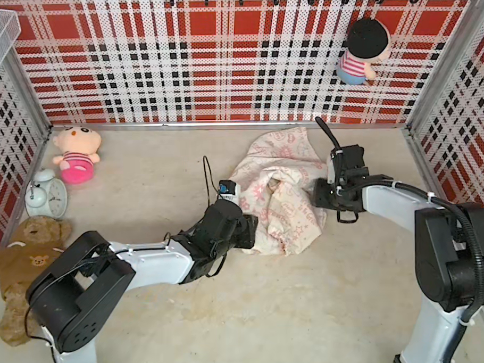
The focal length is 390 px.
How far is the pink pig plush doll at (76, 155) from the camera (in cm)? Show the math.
Edges: (74, 184), (78, 126)
Real span: about 16.7 cm
Span in the image = sqrt((78 - 74)^2 + (184 - 126)^2) = 58 px
Distance = focal length * real span / span in the image = 390 * 16.7 / 58 = 112.3 cm
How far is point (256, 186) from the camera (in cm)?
91.4
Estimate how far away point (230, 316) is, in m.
0.859
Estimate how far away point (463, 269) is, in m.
0.516
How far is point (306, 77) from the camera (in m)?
1.165
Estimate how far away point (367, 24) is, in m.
0.975
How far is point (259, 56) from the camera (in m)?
1.099
